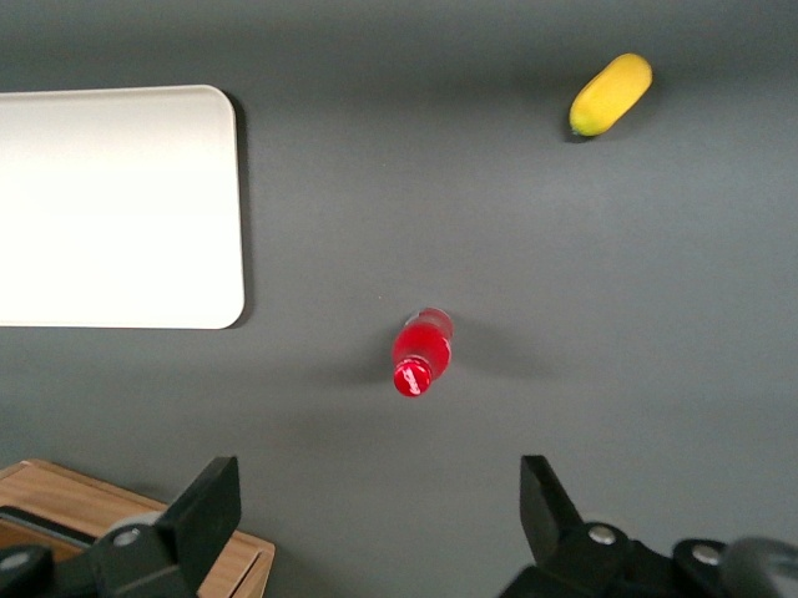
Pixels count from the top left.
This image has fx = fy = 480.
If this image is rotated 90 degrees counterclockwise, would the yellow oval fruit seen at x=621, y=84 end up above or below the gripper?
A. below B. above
B
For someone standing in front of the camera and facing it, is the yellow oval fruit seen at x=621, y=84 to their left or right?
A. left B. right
A
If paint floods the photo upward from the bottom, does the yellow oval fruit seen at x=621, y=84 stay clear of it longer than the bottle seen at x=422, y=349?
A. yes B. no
A
